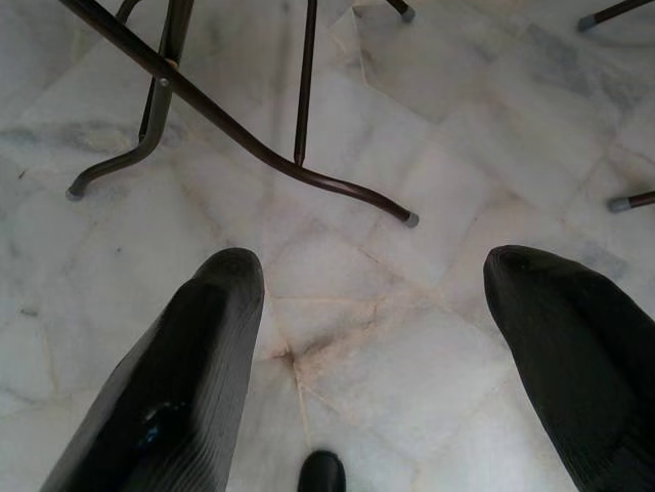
Taking 40 centimetres as the threshold, is the surface at (260, 240) beyond it from the camera? Reply YES or NO.
=> YES
How far does the camera sit from the surface at (480, 156) (cm)? Tell me briefly.
=> Somewhere near 80.4 centimetres.
Report the depth value at the surface at (626, 55). (in cm) Tell me briefly.
=> Maybe 87.3 centimetres.
Tell me the distance between the camera and the surface at (235, 393). (in cm) Tell me briefly.
=> I'd estimate 7.8 centimetres.
